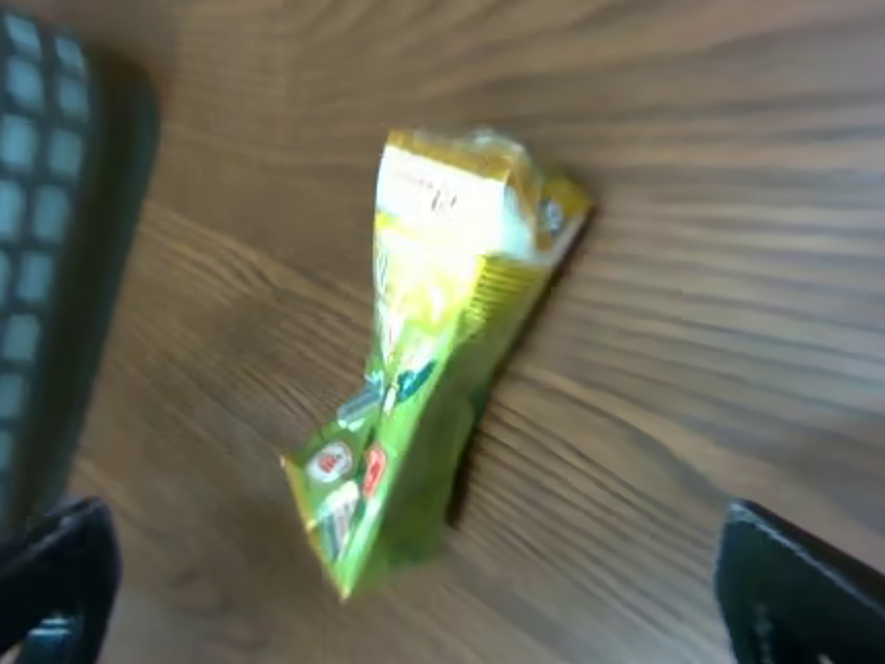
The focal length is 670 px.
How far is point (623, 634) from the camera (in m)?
0.19
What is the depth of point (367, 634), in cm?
25.3
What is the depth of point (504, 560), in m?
0.22
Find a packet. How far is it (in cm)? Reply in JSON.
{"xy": [482, 212], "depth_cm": 17.6}
